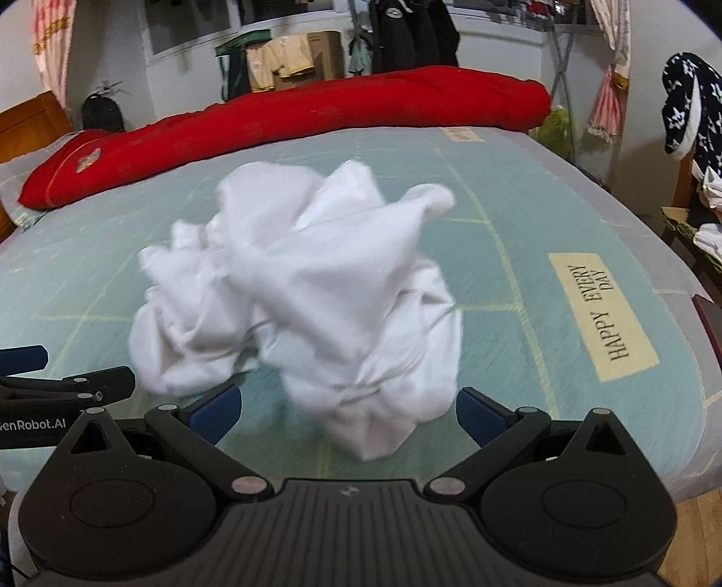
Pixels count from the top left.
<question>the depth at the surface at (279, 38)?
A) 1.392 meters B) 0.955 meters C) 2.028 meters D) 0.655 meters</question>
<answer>A)</answer>
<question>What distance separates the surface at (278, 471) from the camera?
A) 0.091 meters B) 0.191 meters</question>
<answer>B)</answer>
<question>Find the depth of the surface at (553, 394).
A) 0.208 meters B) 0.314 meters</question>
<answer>A)</answer>
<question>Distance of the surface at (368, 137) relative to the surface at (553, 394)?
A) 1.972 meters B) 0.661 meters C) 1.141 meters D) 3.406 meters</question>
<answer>B)</answer>
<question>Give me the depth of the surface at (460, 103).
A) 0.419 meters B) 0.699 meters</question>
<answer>B)</answer>
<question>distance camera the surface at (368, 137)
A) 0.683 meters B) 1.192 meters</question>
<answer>A)</answer>
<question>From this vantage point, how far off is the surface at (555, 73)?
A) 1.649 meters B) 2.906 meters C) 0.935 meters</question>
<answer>A)</answer>
